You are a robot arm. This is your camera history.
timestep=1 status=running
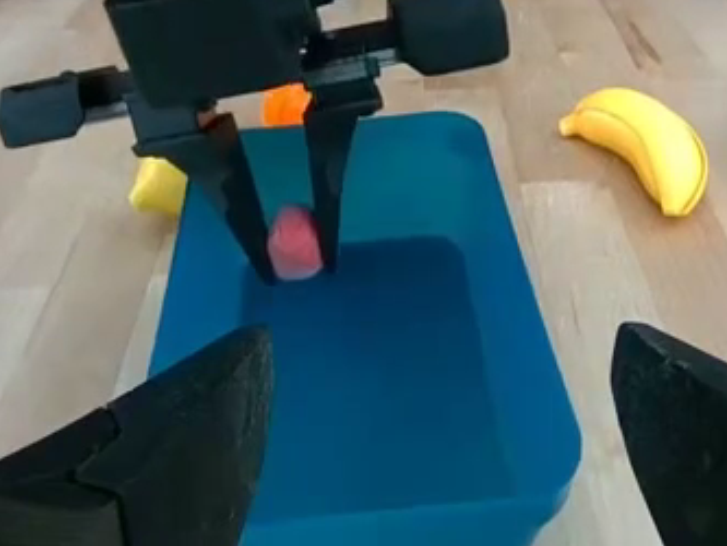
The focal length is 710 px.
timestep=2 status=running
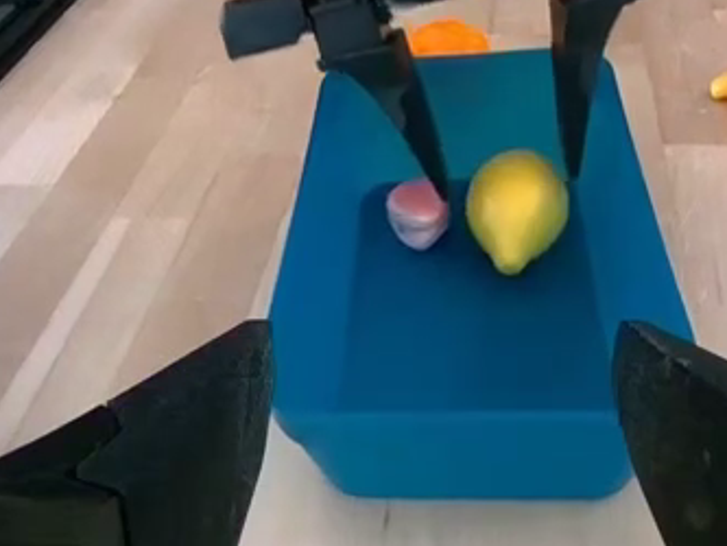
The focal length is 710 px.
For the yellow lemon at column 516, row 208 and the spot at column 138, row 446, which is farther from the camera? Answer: the yellow lemon at column 516, row 208
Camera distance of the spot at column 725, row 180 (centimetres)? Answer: 33.2 centimetres
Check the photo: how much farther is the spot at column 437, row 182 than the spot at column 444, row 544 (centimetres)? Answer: 5.9 centimetres
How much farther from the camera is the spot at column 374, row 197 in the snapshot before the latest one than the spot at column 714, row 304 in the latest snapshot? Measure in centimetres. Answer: 5.9 centimetres
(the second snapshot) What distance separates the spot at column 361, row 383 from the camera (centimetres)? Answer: 27.9 centimetres
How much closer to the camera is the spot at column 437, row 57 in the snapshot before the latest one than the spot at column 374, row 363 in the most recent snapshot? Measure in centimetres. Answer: 4.5 centimetres
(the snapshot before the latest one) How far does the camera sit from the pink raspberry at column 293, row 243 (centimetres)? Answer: 28.6 centimetres
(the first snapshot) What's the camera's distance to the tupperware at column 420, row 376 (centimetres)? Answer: 29.3 centimetres
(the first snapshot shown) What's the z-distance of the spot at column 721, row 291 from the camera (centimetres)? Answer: 31.3 centimetres
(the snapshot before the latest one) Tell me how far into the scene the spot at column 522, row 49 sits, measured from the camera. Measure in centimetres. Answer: 48.3 centimetres
